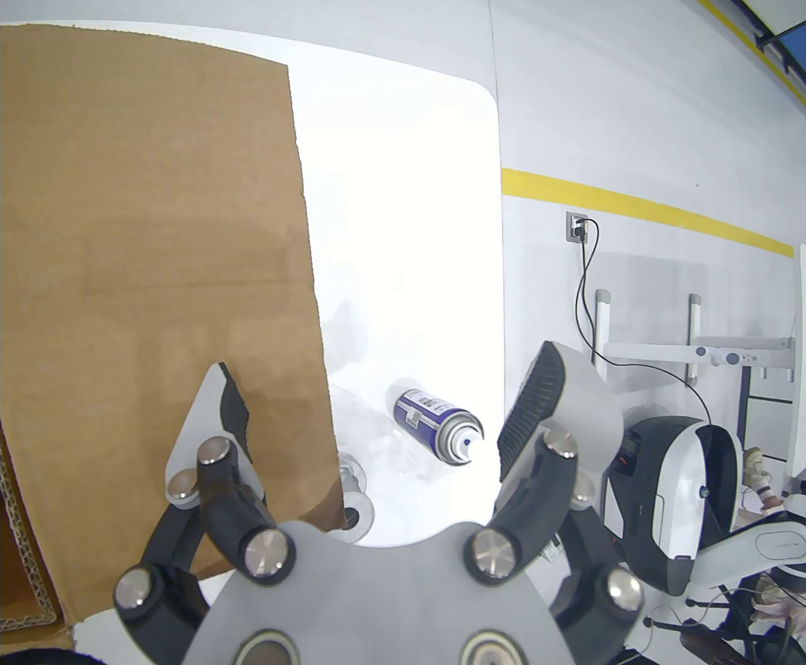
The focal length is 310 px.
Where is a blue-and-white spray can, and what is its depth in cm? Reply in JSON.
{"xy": [437, 424], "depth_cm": 23.3}
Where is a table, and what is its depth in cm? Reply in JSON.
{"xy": [403, 189], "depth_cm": 30.1}
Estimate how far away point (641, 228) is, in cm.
136.2
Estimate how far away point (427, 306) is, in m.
0.32
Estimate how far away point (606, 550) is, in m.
0.07
